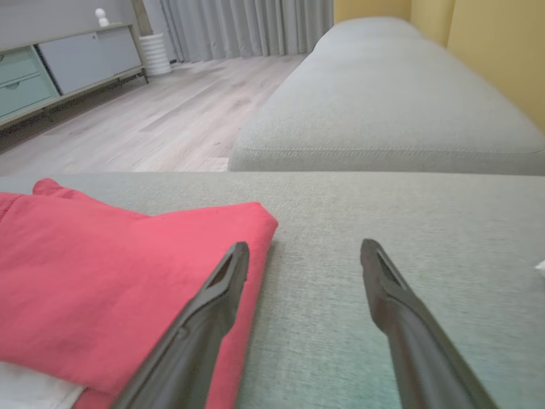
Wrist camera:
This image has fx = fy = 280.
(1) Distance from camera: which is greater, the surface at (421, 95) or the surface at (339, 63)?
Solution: The surface at (339, 63).
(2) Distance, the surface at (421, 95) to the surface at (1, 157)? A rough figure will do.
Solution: Roughly 217cm.
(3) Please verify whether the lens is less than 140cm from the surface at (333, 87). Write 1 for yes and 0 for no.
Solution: 1
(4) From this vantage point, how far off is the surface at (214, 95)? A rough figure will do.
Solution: Roughly 217cm.
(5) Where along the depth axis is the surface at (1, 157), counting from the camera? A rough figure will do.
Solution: Roughly 170cm.
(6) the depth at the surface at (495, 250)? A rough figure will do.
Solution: Roughly 18cm.
